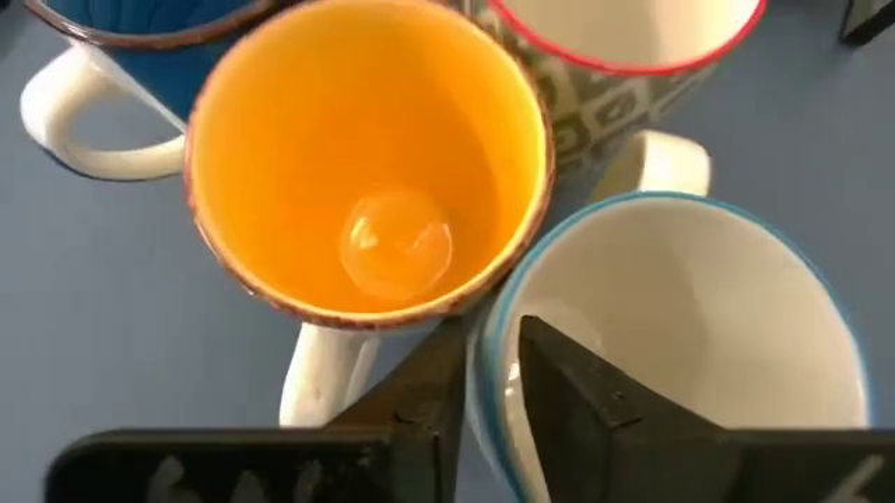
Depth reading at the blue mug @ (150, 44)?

roughly 4.3in

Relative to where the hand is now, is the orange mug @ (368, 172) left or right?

left

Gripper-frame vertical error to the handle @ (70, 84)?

up 2.3in

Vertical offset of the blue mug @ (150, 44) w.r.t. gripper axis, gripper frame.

up 2.6in

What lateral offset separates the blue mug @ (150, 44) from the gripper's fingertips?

left 3.3in

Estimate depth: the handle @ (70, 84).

roughly 5.0in

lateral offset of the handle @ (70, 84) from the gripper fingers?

left 4.7in

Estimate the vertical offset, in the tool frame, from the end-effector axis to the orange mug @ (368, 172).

up 1.2in

